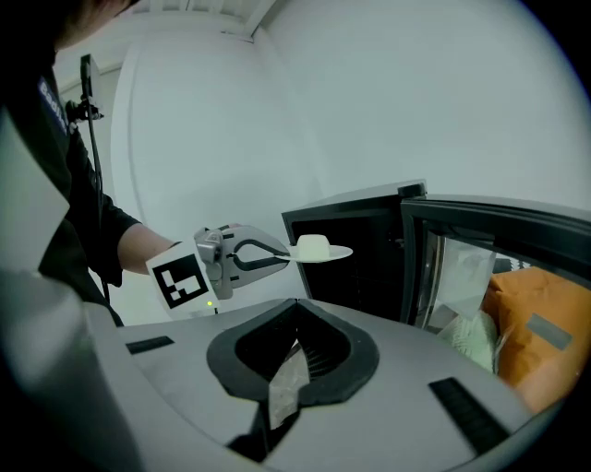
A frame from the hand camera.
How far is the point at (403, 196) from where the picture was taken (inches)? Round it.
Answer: 6 inches
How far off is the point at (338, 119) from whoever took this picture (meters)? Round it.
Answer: 0.64 meters
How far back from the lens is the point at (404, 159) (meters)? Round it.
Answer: 0.51 meters
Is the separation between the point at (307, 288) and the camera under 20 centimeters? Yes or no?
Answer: no
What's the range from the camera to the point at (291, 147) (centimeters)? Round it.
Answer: 86 centimeters
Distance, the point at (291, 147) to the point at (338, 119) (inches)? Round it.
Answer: 14 inches
